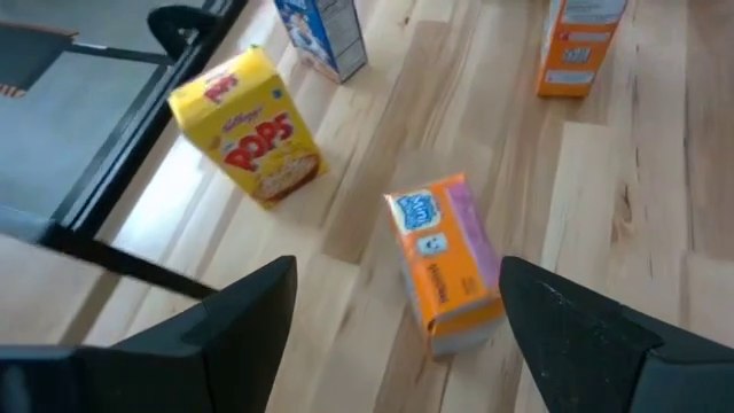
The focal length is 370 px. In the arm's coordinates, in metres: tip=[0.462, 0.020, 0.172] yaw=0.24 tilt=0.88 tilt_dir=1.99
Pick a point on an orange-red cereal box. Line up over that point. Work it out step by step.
Orange-red cereal box: at (442, 272)
Where the gripper would land: (422, 320)
Gap right in the picture ≈ 0.011 m
Gap up in the picture ≈ 0.019 m
Picture right, in the arm's axes = (cos(yaw), sin(yaw)) = (cos(0.24), sin(0.24)) = (0.971, 0.238)
Picture up, in the arm's axes = (-sin(yaw), cos(yaw)) = (-0.238, 0.971)
Move = gap right * picture right + gap up * picture up = 0.011 * (0.971, 0.238) + 0.019 * (-0.238, 0.971) = (0.006, 0.021) m
Goal = tip + move = (0.462, 0.020) + (0.006, 0.021) = (0.468, 0.041) m
Distance to move = sqrt(0.006^2 + 0.021^2) = 0.022 m
Lined up already (within 0.02 m)? 0.022 >= 0.02, so no
